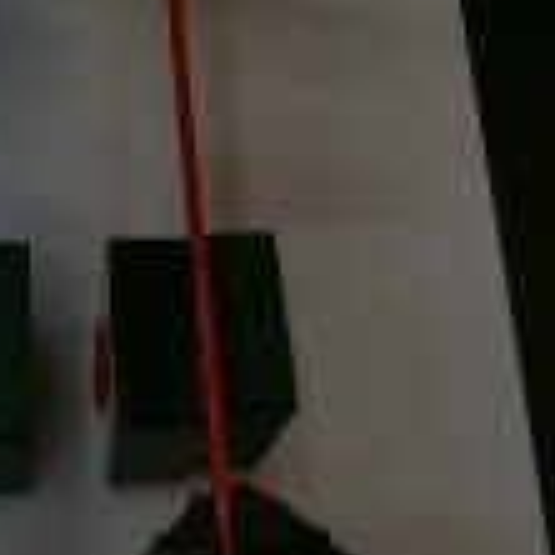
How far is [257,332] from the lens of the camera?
0.563ft

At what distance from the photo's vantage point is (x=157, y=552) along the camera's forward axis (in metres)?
0.106

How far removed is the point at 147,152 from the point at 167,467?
0.250 ft

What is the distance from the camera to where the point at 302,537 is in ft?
0.363

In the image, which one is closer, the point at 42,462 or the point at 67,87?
the point at 42,462

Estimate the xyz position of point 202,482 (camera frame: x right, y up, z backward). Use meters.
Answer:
(-0.019, -0.040, -0.195)

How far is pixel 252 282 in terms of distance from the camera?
0.176m

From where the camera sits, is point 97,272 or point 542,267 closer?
point 97,272

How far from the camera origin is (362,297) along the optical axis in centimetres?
22.8

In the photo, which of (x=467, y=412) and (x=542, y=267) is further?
(x=542, y=267)

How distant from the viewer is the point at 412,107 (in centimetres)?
25.8

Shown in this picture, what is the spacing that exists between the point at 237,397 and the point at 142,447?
0.025 m

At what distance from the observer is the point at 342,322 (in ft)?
0.734

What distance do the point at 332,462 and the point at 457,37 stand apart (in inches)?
4.93

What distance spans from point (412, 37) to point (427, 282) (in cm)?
6.8

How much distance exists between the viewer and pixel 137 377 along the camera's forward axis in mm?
165

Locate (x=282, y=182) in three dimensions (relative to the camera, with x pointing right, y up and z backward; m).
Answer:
(0.001, 0.021, -0.235)
